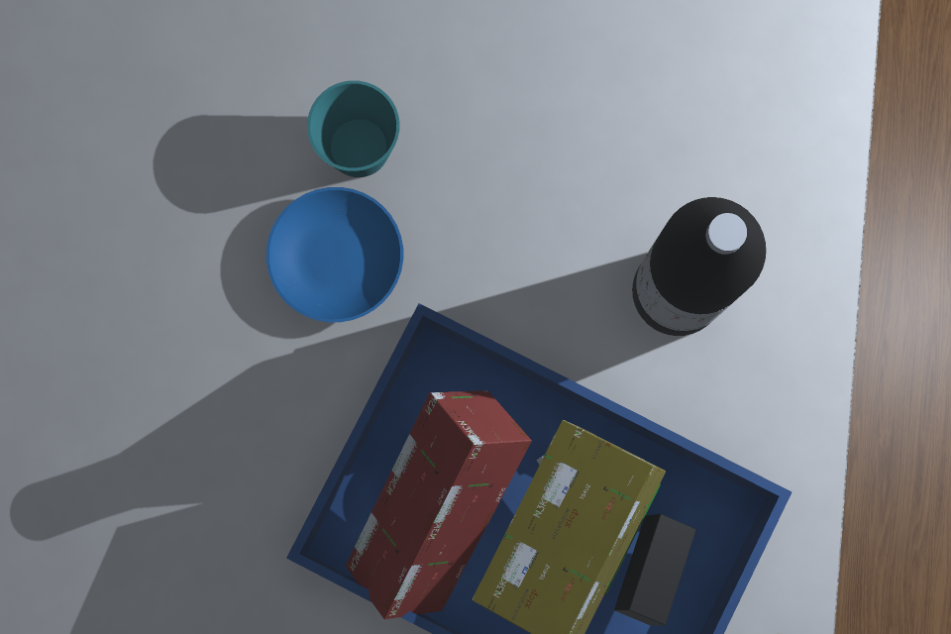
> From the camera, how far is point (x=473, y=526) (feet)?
About 5 ft.
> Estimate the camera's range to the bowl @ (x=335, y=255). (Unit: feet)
The camera is 5 ft from the bowl @ (x=335, y=255).
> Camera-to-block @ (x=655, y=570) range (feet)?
It's about 5 ft away.
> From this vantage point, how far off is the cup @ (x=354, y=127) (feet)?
I'd say 5 ft.
